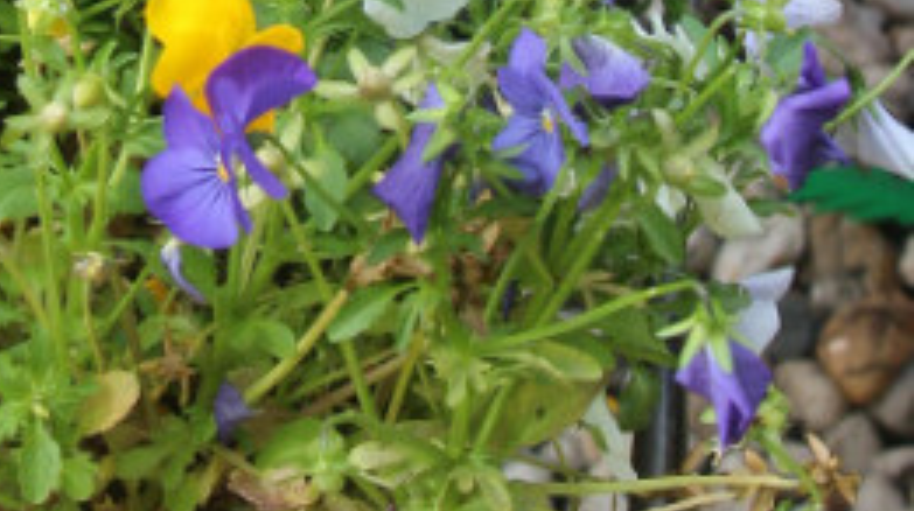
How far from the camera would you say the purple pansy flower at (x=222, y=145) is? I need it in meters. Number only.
0.772

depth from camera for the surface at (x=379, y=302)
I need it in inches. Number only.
31.4

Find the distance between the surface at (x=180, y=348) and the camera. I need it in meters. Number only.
0.829

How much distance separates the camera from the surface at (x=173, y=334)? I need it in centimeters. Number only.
82.8

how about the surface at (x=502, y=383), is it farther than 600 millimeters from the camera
yes

